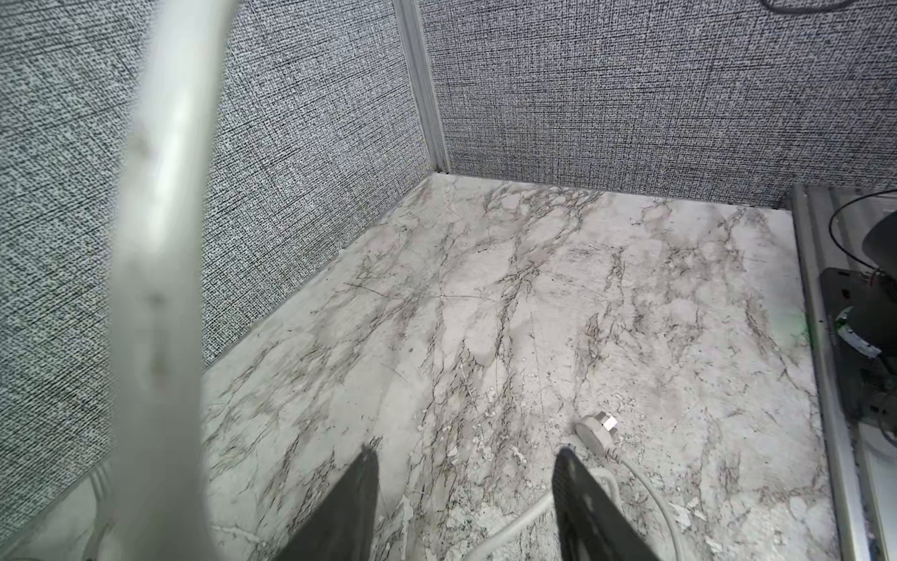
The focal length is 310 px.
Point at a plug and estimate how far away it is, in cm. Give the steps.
Pixel: (596, 429)
Opposite edges: (584, 444), (616, 419)
Apparent size = √((616 − 584)² + (444 − 419)²) = 41 px
Physical size ≈ 3.7 cm
Distance from the camera = focal length × physical size ÷ apparent size = 310 × 3.7 ÷ 41 = 28.0 cm
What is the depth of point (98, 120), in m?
0.363
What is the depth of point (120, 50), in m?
0.365
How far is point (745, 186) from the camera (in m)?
0.553
